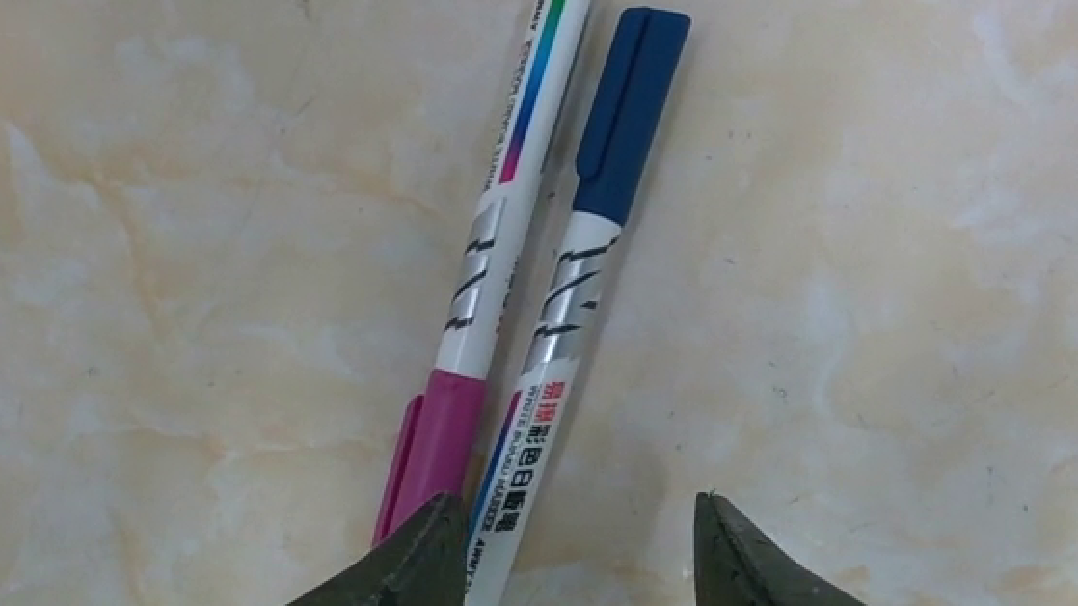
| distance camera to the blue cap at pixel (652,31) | 15 cm |
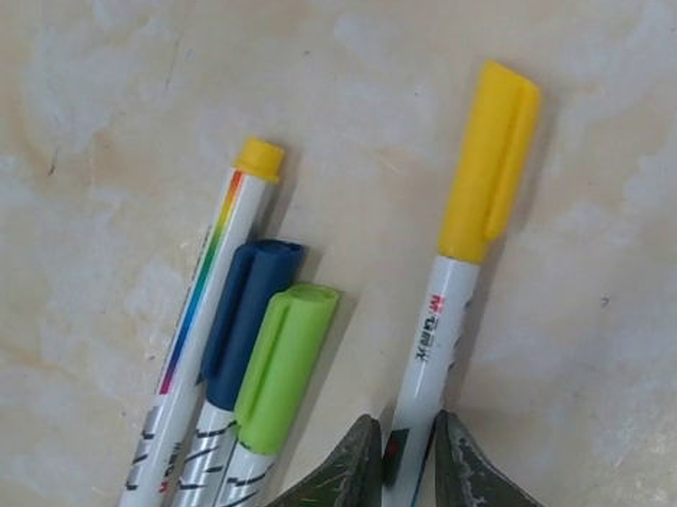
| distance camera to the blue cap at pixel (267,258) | 14 cm |
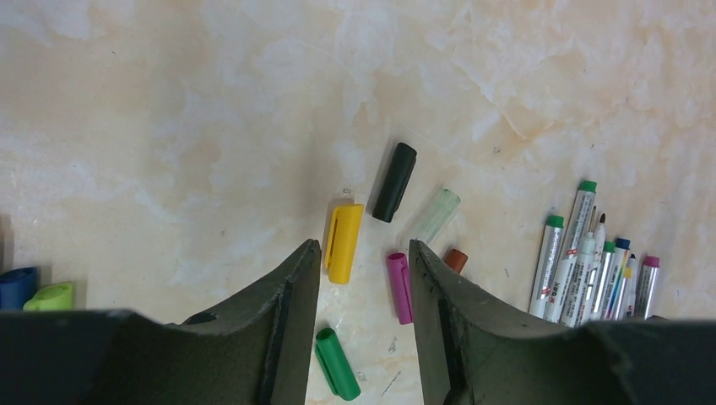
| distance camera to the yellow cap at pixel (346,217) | 18 cm |
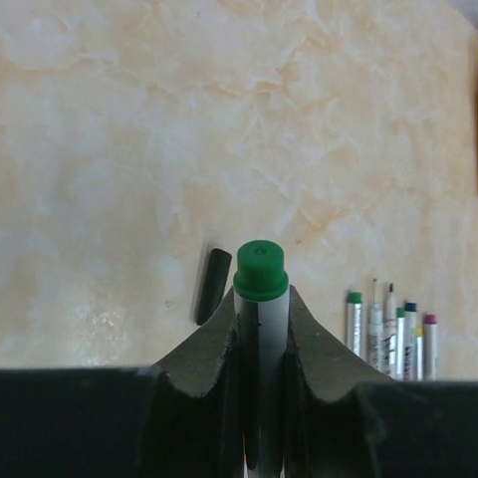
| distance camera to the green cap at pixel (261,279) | 10 cm |
